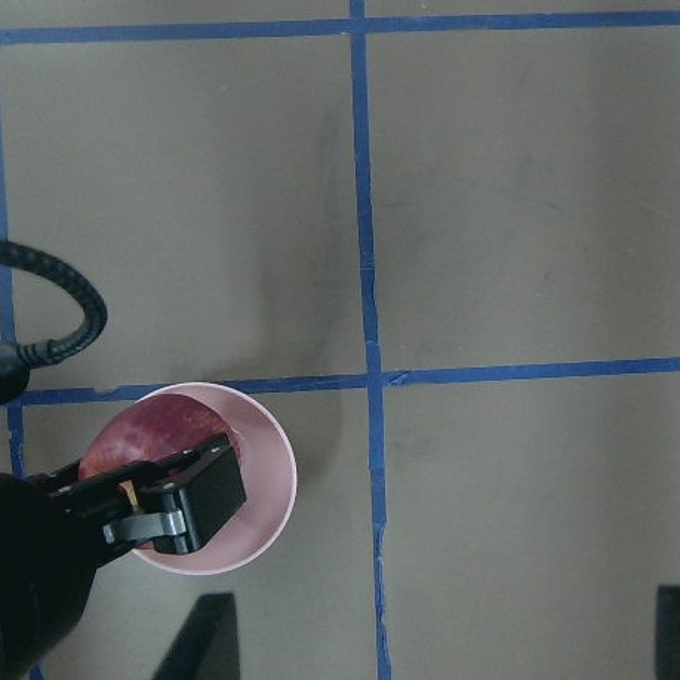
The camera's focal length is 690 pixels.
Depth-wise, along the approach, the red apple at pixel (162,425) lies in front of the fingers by 20.3 cm.
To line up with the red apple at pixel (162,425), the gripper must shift left.
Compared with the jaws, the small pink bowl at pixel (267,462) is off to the left.
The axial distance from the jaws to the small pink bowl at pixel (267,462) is 29.6 cm.
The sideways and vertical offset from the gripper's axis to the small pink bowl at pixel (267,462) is 9.7 cm to the left and 4.4 cm down.
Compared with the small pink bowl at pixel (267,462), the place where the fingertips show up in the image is lower.
